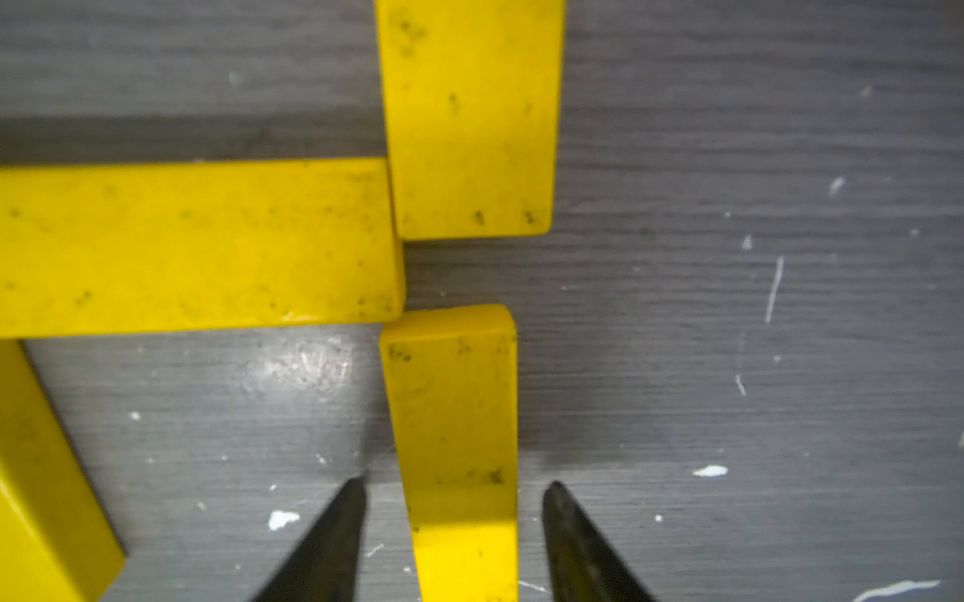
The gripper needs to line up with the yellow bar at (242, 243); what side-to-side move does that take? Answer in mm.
Left: 42 millimeters.
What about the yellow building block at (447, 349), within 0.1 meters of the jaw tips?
Yes.
